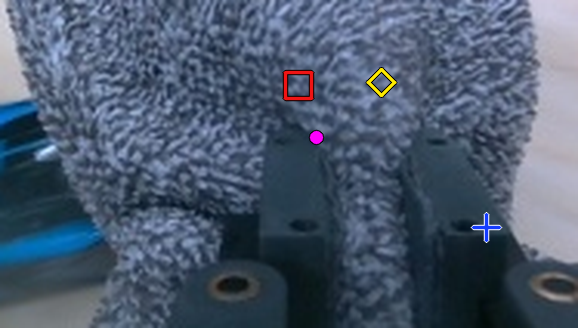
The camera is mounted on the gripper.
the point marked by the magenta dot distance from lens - 0.104 m.
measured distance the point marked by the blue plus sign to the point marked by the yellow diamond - 0.034 m.
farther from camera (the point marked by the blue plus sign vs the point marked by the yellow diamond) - The point marked by the yellow diamond.
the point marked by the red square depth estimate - 0.106 m.
